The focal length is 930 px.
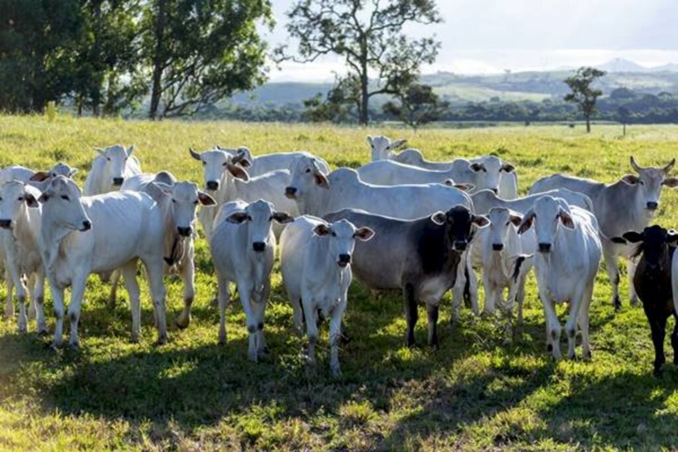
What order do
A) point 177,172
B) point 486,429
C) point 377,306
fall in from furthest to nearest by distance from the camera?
point 177,172 > point 377,306 > point 486,429

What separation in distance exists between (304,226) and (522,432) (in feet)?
12.0

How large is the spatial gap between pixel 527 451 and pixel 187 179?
40.4 feet

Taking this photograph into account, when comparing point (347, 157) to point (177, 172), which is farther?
point (347, 157)

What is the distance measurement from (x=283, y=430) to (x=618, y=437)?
300 cm

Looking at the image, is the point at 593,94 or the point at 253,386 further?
the point at 593,94

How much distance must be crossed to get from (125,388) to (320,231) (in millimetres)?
2576

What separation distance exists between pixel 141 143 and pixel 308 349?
14.6m

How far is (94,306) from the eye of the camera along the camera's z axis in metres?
12.1

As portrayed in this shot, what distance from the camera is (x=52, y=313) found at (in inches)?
459

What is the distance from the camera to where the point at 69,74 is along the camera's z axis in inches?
1660

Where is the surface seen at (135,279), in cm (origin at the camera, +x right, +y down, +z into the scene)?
(-247, 65, 1123)

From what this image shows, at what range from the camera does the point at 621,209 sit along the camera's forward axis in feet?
46.9

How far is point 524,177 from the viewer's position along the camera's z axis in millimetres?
22125

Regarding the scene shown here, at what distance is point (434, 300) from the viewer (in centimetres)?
1088

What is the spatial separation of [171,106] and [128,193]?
42.4 metres

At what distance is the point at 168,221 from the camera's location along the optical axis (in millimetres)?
11477

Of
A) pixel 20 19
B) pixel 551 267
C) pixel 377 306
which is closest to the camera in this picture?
pixel 551 267

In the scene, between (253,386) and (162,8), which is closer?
(253,386)

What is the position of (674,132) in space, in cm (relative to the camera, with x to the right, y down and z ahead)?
(1872, -525, 5175)

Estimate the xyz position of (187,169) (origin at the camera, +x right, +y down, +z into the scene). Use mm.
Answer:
(-3329, -1247, 20312)

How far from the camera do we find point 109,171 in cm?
1516

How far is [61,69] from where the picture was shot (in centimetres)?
4209
